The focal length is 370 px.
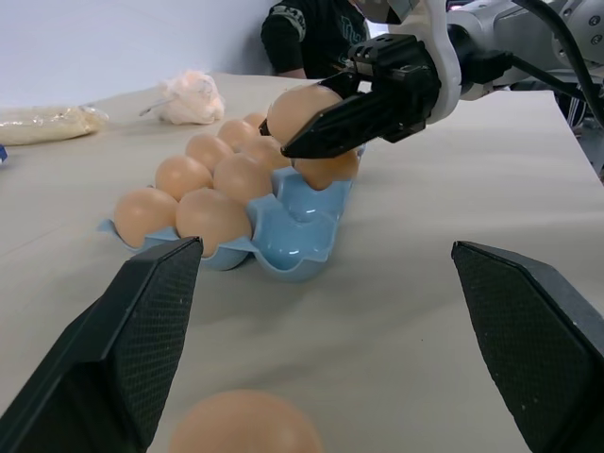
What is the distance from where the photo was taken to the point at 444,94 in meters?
0.213

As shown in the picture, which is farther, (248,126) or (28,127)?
(28,127)

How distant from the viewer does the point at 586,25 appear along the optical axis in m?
0.218

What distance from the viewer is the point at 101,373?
0.056 metres

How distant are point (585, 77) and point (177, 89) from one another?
46.1 cm

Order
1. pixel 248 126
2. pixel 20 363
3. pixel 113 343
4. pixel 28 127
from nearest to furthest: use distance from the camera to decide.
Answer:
pixel 113 343
pixel 20 363
pixel 248 126
pixel 28 127

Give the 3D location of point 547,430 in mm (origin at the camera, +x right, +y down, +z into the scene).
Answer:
(44, 36, 65)

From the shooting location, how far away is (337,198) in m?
0.255

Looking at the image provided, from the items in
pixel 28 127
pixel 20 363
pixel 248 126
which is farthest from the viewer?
pixel 28 127

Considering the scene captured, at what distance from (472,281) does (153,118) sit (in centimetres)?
60.6

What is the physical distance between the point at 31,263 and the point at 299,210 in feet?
0.604

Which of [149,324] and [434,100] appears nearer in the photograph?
[149,324]

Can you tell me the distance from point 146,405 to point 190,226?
14.6 cm

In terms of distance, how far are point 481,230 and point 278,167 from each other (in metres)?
0.156

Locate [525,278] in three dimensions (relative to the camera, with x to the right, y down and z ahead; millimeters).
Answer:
(44, 10, 72)

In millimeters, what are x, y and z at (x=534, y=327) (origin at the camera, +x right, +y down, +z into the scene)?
(44, 19, 69)

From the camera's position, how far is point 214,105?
545 millimetres

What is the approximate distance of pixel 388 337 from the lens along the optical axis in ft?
0.597

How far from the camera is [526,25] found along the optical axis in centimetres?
23.1

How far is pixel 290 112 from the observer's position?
8.72 inches

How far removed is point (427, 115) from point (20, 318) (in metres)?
0.257

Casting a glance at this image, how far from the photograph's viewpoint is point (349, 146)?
0.212m
